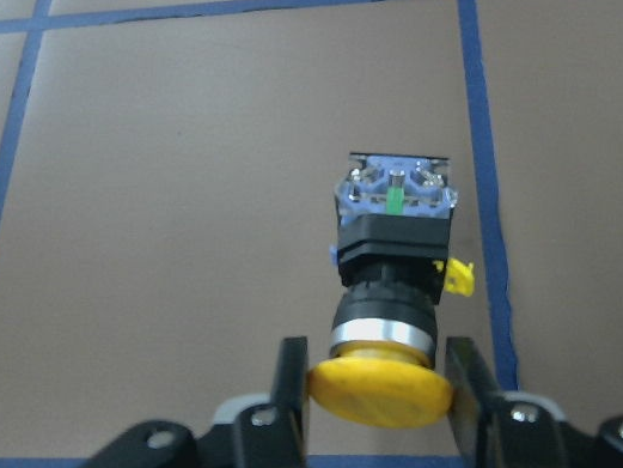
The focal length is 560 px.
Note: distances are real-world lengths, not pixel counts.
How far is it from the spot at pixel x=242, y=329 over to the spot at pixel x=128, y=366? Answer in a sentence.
The real-world distance between the spot at pixel x=242, y=329 and the spot at pixel x=128, y=366 is approximately 5.1 cm.
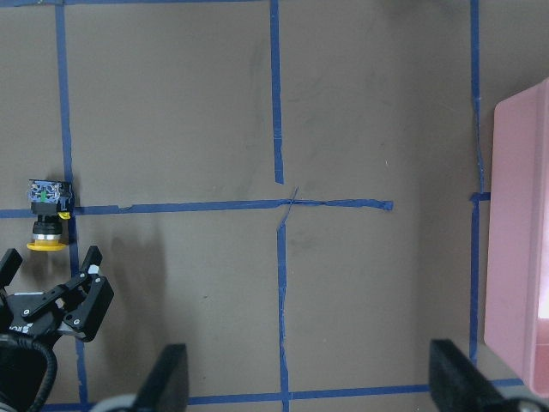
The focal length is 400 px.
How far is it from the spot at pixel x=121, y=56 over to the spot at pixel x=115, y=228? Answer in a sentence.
The real-world distance between the spot at pixel x=121, y=56 and the spot at pixel x=115, y=228 is approximately 19.7 cm.
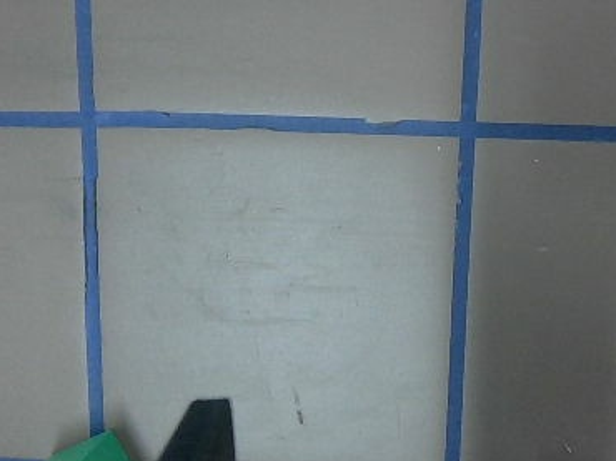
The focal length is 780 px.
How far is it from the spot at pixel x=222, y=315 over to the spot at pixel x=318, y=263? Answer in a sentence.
The real-world distance between the spot at pixel x=222, y=315 and the spot at pixel x=318, y=263 is approximately 7.3 cm.
